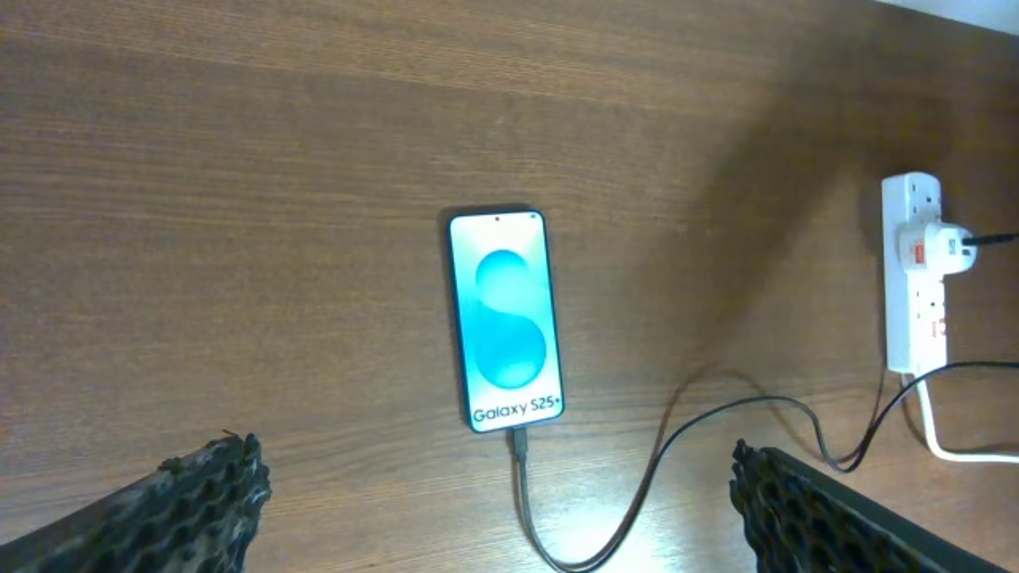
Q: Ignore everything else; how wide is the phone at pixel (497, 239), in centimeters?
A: 7.6
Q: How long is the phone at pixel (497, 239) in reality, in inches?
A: 6.2
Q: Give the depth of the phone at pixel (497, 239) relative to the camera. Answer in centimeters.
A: 38.0
